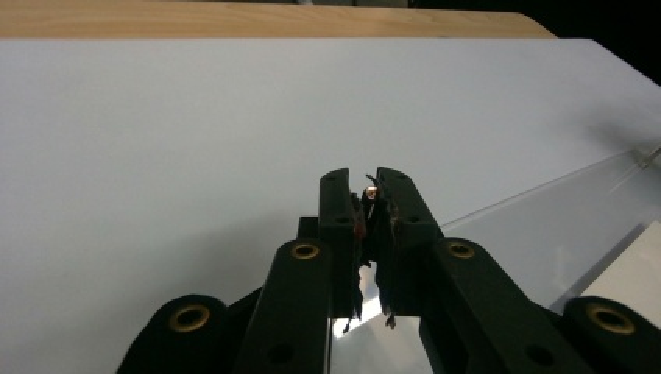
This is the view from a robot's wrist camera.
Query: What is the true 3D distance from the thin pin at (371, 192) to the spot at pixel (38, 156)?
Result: 5.8 inches.
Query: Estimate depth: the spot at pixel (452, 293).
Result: 2.5 inches.
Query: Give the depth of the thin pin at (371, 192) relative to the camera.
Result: 3.9 inches.
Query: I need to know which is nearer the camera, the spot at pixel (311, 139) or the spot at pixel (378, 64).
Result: The spot at pixel (311, 139).
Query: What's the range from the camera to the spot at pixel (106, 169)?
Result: 5.9 inches.
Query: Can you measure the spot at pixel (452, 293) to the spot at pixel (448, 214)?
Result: 5.3 inches.
